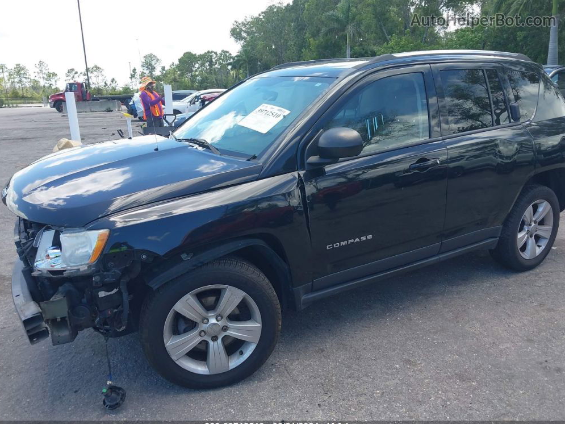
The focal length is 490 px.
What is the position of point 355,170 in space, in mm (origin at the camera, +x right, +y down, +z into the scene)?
(480, -272, 3205)

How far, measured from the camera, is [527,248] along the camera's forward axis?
442cm

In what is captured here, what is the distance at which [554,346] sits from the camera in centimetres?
330

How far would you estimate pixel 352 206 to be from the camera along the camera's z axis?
126 inches

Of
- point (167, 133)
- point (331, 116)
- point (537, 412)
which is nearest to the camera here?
point (537, 412)

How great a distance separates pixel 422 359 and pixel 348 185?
1.24m

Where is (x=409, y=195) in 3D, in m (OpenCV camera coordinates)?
(0.90, -0.12, 3.45)

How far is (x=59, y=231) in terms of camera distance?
8.65 ft

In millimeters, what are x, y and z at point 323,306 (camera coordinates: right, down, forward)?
(336, 761, 3949)

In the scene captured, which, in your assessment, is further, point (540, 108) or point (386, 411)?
point (540, 108)

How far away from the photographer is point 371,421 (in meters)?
2.64

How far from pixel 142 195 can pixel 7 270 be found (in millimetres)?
2844

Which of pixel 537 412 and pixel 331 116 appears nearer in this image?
pixel 537 412

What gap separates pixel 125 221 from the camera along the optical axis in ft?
8.39

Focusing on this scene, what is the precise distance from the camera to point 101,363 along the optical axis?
3234 millimetres

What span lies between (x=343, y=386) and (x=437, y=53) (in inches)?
104

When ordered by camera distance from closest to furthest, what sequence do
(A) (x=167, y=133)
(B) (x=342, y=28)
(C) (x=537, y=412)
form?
(C) (x=537, y=412)
(A) (x=167, y=133)
(B) (x=342, y=28)

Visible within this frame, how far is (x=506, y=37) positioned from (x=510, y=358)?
3333 cm

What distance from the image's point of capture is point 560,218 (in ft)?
19.9

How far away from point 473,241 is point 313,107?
1.86m

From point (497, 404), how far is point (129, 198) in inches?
92.6

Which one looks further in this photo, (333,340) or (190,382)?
(333,340)

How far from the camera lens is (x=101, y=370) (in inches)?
124
